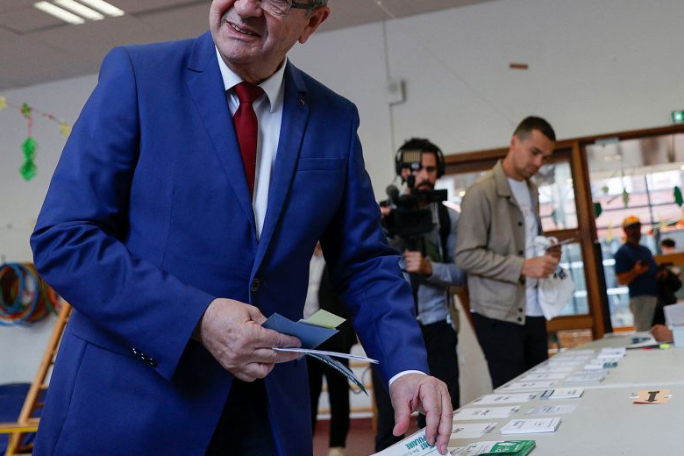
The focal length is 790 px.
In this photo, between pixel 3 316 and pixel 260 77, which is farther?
pixel 3 316

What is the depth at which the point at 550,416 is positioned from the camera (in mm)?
1431

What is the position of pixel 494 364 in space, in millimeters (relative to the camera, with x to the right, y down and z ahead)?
(602, 538, 3119)

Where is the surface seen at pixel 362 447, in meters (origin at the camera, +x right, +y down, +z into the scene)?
(0.12, 1.30, 4.72)

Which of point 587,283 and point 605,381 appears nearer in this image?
point 605,381

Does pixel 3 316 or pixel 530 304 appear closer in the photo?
pixel 530 304

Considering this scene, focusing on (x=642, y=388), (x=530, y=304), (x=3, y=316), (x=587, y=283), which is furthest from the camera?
(x=3, y=316)

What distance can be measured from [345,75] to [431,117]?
0.81 m

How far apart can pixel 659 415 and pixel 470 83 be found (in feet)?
15.9

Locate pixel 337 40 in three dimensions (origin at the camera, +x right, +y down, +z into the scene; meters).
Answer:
(-0.04, -1.53, 6.38)

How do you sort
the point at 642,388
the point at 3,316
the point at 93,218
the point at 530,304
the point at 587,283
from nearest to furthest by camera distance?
the point at 93,218, the point at 642,388, the point at 530,304, the point at 587,283, the point at 3,316

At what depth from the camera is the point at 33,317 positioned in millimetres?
6973

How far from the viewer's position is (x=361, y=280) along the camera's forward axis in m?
1.28

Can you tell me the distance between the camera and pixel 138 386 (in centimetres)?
106

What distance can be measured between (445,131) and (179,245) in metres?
5.11

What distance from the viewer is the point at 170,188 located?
109 centimetres

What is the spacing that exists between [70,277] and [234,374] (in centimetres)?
24

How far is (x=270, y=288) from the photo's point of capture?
1.14 m

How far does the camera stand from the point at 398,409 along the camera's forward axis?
1.07m

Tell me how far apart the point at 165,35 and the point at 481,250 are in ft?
13.2

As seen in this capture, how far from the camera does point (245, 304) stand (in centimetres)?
97

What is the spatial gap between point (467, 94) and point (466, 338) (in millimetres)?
1879

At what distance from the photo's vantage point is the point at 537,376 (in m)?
2.15
